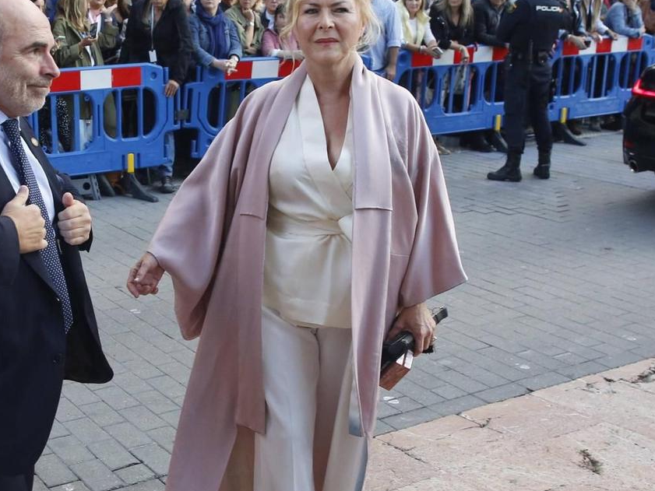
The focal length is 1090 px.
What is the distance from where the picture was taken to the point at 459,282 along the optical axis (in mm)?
3036

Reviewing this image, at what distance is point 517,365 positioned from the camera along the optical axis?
229 inches

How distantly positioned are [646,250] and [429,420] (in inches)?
148

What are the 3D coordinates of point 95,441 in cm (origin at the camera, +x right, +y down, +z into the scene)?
(-99, 84, 459)

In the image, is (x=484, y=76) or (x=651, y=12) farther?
(x=651, y=12)

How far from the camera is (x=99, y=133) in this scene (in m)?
9.07

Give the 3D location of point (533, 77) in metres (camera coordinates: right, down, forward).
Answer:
(1.84, -1.52, 10.40)

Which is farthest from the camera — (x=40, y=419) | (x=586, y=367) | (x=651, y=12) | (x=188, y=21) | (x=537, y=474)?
(x=651, y=12)

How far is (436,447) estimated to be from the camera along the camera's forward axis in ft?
15.6

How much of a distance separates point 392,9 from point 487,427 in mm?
6939

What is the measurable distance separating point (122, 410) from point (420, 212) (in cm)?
231

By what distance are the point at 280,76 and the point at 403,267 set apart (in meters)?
7.76

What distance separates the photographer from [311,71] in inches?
123

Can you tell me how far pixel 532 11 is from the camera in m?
10.4

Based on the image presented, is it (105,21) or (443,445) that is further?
(105,21)

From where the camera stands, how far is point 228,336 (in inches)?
124

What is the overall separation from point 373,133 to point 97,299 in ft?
12.8

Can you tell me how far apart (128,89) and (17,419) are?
23.2ft

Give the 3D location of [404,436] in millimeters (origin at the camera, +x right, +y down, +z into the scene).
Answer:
(331, 841, 4850)

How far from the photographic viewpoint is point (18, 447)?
252cm

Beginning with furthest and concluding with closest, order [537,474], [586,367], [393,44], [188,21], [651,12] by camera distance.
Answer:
[651,12]
[393,44]
[188,21]
[586,367]
[537,474]

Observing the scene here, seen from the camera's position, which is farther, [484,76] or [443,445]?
[484,76]

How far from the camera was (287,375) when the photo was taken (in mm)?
3142
